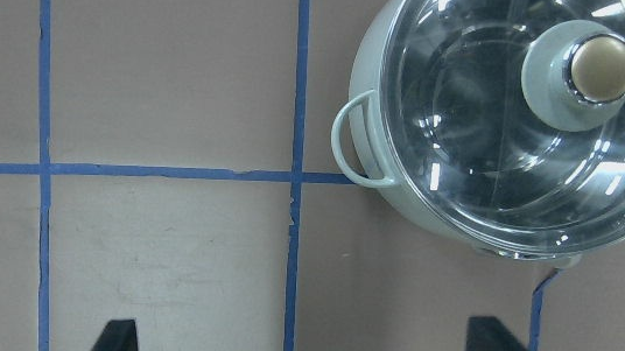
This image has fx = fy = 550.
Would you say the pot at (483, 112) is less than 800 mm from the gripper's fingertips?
yes
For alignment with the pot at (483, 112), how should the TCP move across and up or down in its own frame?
right by 158 mm, up by 51 mm
